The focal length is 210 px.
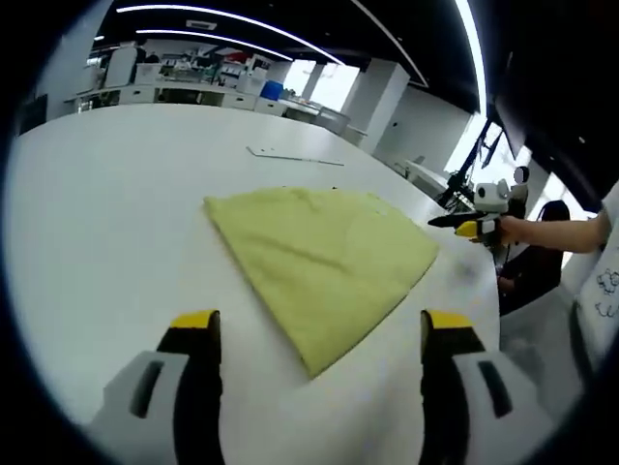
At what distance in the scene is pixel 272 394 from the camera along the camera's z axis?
0.313ft

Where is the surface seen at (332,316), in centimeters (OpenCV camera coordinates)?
(1.2, 7.6, 16.2)

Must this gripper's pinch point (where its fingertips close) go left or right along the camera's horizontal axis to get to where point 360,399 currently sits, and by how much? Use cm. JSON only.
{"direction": "right", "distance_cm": 3.4}

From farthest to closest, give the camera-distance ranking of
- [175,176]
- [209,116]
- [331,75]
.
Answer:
[331,75], [209,116], [175,176]

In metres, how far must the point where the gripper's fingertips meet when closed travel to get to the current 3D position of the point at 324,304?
0.048

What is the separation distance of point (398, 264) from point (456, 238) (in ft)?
1.307

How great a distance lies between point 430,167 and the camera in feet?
14.339

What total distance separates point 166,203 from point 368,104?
4756mm

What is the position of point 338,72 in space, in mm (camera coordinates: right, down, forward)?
(641, -4827, 4992)

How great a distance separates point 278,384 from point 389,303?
143 millimetres

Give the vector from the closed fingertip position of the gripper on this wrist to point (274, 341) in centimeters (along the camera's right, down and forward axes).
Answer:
(-2.9, 3.1, 0.4)

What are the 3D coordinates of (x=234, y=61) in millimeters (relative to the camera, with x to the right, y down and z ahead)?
(-2512, -4963, 4204)

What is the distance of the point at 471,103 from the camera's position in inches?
123.46

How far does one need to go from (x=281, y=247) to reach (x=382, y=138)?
18.935 ft

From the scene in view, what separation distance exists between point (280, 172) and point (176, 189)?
0.645ft

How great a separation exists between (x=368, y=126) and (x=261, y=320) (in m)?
4.618

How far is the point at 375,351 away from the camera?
0.149 metres

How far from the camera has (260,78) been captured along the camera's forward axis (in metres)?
1.887

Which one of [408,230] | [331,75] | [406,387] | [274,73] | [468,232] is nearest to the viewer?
[406,387]

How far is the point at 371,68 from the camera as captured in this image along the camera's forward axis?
358.4 centimetres

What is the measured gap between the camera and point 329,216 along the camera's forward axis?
0.295 meters

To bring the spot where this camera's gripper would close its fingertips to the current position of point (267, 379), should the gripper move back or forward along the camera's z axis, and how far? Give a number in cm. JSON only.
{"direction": "back", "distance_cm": 2.1}

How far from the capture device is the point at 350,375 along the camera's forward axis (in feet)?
0.409

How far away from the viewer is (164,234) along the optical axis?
15.5cm

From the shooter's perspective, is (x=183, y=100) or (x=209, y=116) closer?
(x=209, y=116)

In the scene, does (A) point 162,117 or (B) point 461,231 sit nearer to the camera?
(B) point 461,231

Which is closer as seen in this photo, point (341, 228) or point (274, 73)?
point (341, 228)
